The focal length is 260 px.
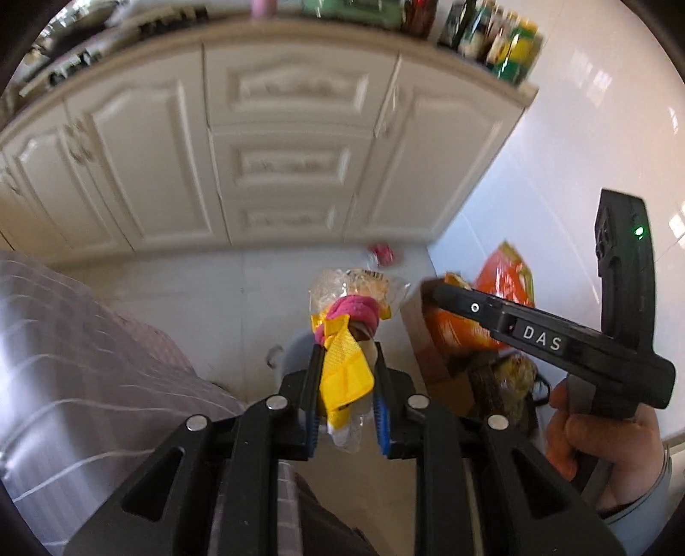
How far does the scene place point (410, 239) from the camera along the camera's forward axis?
1050 millimetres

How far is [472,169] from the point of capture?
2.379 feet

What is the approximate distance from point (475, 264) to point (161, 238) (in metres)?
1.125

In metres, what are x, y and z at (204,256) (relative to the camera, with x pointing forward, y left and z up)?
(0.914, 0.540, 0.114)

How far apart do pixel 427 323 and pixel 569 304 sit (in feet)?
1.528

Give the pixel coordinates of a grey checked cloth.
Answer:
(86, 342)

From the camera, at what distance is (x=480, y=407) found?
1.844 ft

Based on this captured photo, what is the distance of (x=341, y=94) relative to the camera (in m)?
0.474

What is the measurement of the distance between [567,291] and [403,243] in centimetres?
70.8

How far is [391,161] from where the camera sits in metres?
0.676

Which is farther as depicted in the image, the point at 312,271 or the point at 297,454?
the point at 312,271

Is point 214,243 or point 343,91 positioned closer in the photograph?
point 343,91

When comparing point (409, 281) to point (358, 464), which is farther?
point (409, 281)

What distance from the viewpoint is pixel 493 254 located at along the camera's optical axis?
0.702m

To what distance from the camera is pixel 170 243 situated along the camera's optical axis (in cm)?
79.6

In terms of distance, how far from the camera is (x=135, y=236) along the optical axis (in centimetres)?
70.9

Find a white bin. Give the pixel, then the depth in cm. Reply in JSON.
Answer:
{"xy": [296, 355], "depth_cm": 61.5}

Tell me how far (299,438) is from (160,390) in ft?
0.658

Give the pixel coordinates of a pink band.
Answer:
(356, 306)

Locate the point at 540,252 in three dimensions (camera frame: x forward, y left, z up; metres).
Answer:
(0.581, -0.542, 0.091)
